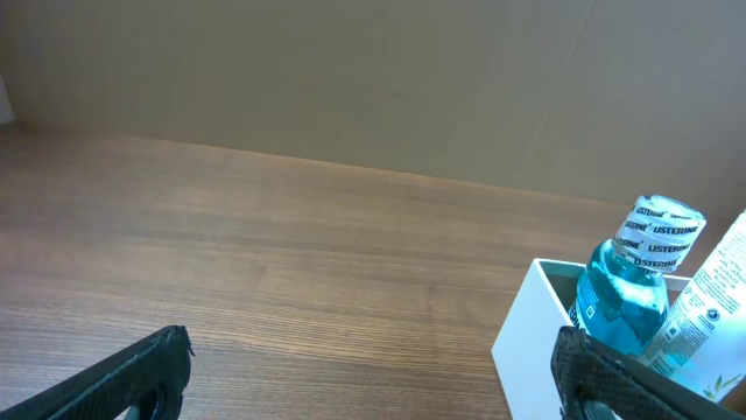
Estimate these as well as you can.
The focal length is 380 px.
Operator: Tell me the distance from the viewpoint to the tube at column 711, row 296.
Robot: 234 mm
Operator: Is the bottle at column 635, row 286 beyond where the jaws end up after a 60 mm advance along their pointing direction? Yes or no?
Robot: yes
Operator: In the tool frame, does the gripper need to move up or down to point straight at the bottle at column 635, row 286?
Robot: down
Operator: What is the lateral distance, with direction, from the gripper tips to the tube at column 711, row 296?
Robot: right 211 mm
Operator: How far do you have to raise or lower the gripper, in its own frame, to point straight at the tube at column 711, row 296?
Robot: down 79 mm
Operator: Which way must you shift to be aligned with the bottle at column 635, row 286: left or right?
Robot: right
